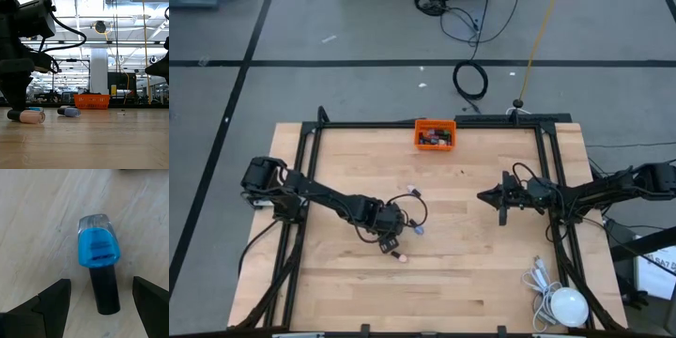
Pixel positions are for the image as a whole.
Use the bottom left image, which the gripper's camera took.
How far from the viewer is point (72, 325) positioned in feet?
0.366

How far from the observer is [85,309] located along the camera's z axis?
11.0 centimetres

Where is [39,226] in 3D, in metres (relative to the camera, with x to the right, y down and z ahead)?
(-0.031, -0.018, 0.103)

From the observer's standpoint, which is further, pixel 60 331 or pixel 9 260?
pixel 9 260

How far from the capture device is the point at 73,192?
10.1 centimetres

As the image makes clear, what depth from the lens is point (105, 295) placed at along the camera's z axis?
91mm

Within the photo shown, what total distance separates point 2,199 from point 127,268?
0.097 meters

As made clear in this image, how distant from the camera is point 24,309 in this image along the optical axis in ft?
0.199

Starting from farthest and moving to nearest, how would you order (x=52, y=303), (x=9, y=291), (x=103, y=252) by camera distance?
(x=9, y=291) → (x=103, y=252) → (x=52, y=303)

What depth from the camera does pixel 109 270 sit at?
0.090 metres

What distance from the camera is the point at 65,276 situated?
10.8cm

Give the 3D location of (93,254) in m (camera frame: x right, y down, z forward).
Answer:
(0.005, 0.000, 0.089)

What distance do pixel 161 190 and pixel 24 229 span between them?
0.097 meters

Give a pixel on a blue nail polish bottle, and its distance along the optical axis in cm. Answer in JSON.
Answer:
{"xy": [98, 253], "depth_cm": 8.8}

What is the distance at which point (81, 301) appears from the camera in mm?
110

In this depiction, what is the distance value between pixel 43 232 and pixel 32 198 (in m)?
0.023

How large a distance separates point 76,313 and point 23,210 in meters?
0.081

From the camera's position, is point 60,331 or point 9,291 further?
point 9,291
